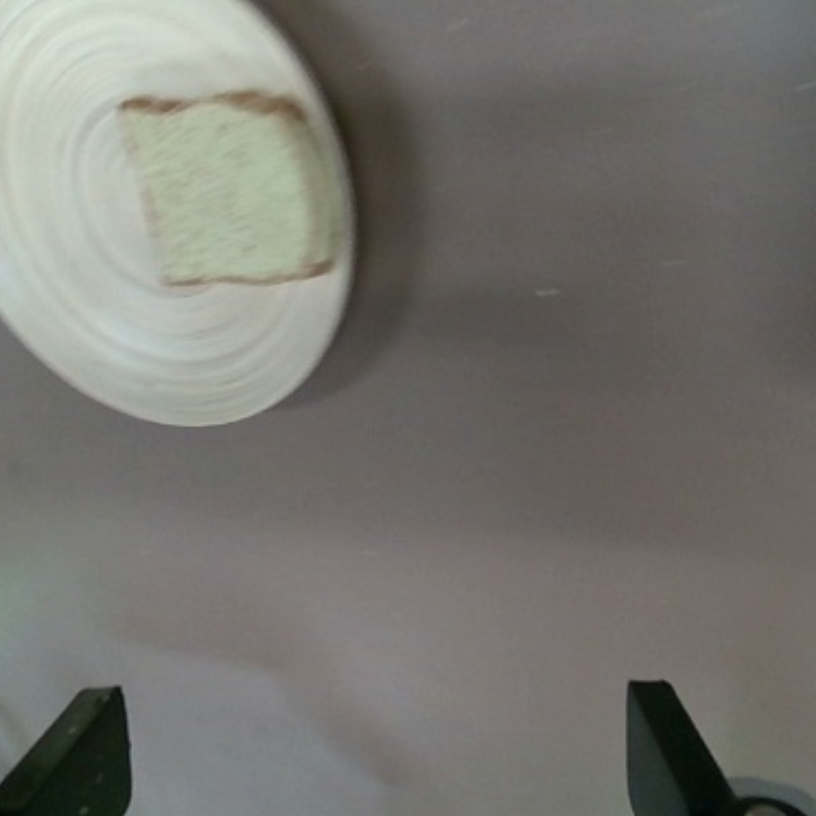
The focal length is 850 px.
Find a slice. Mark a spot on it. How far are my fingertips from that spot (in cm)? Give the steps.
Where the fingertips would meet: at (377, 698), depth ≈ 16.4 cm
Slice: at (237, 200), depth ≈ 50.3 cm
Forward = object depth − fingertip depth = 50.3 − 16.4 = 33.9 cm
Right of the fingertips ≈ -10.6 cm
Down from the fingertips ≈ -17.3 cm
Total distance = √(forward² + right² + down²) = √(33.9² + (-10.6)² + (-17.3)²) = 39.5 cm
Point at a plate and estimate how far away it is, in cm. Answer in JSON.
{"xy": [86, 25], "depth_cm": 50.3}
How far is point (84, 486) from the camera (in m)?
0.714
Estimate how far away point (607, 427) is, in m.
0.522
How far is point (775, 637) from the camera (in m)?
0.542
